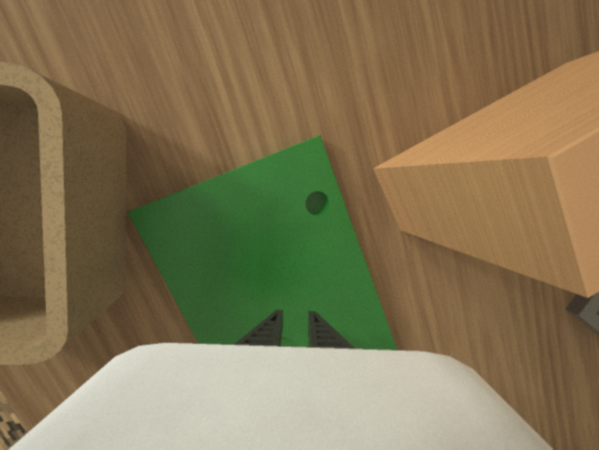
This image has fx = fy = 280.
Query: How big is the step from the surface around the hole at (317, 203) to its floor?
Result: around 0.8 centimeters
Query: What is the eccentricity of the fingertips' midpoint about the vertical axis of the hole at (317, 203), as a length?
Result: around 7.1 centimeters
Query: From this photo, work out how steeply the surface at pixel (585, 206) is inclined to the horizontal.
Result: around 0 degrees
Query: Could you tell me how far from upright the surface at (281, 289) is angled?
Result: around 90 degrees
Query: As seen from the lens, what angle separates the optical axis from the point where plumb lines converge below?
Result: around 13 degrees
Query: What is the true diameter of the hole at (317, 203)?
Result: around 1.6 centimeters
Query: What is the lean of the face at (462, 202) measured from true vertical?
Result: around 0 degrees
